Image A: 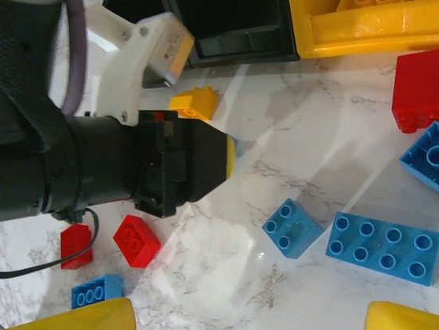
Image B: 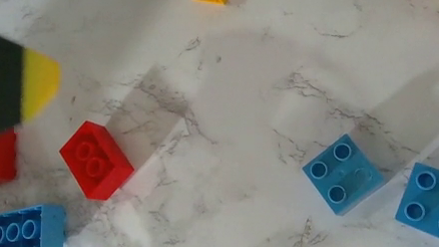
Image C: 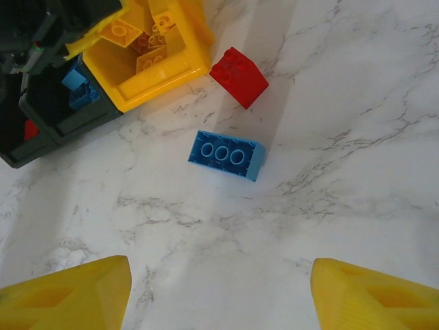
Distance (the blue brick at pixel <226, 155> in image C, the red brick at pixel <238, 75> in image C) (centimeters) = 6.7
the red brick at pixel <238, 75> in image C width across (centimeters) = 3.1
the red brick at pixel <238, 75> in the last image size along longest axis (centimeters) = 4.8
